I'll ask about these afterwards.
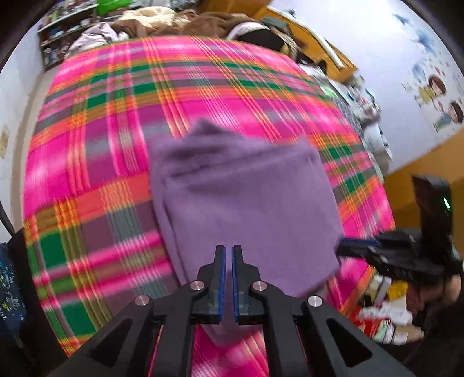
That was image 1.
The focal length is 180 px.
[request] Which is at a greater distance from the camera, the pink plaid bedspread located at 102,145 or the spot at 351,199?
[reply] The spot at 351,199
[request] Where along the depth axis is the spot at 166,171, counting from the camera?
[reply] 15.2 centimetres
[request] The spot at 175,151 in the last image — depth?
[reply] 15.5 centimetres
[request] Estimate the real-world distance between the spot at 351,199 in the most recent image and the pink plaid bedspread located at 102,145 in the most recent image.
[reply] 41.7 centimetres
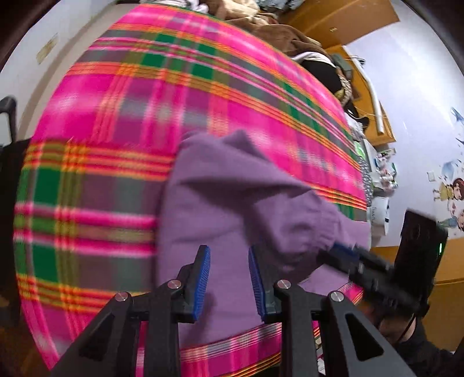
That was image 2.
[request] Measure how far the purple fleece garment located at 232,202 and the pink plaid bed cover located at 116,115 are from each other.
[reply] 16.6 centimetres
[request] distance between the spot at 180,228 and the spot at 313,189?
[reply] 25.0 centimetres
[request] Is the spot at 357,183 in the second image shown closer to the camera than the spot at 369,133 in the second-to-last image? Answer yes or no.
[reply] Yes
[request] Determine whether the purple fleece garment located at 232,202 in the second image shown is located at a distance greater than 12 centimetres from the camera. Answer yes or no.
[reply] Yes
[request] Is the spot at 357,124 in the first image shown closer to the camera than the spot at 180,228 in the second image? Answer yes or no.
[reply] No
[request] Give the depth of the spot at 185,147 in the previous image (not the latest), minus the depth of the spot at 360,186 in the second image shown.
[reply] -31.1 centimetres
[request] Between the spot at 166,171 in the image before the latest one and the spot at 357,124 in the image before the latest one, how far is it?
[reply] 82.3 centimetres
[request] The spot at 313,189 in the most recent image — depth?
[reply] 30.1 centimetres
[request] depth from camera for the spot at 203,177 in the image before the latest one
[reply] 14.8 centimetres
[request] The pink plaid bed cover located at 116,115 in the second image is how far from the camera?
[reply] 14.9 centimetres
